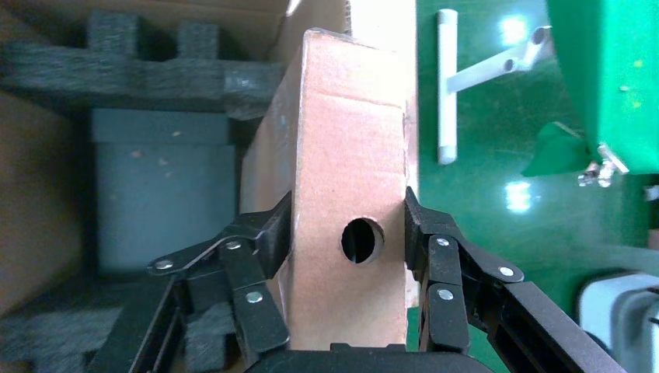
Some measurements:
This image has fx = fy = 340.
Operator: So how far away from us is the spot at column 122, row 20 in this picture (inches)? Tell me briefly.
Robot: Around 13.3 in.
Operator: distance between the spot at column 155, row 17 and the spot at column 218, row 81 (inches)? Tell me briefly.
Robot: Looks like 4.0 in.
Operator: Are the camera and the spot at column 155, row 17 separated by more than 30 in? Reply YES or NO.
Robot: NO.
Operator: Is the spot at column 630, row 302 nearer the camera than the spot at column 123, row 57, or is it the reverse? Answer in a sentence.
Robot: The spot at column 123, row 57 is nearer.
